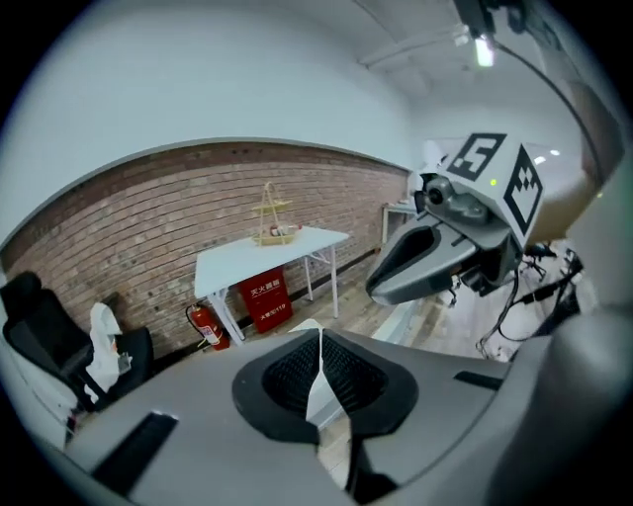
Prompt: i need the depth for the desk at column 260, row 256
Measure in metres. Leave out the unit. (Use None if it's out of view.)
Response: 0.68

